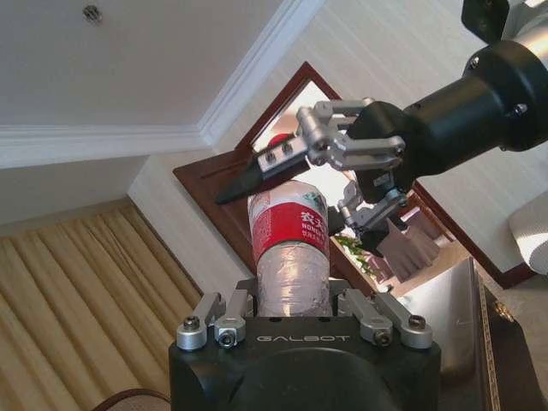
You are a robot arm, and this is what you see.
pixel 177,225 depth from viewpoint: 8.1 ft
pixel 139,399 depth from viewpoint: 5.3 ft
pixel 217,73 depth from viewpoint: 8.7 ft
